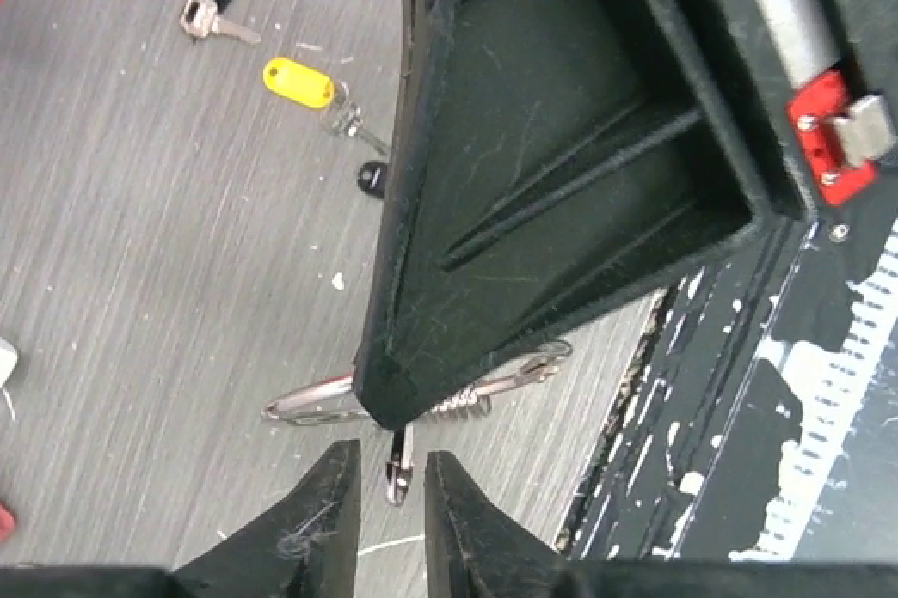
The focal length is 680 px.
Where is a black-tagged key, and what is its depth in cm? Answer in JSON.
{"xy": [370, 183], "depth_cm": 43.0}
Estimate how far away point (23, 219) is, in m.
0.452
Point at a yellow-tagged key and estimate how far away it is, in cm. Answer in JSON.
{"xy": [289, 79], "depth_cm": 43.2}
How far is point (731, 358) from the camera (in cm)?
41.6
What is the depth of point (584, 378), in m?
0.425
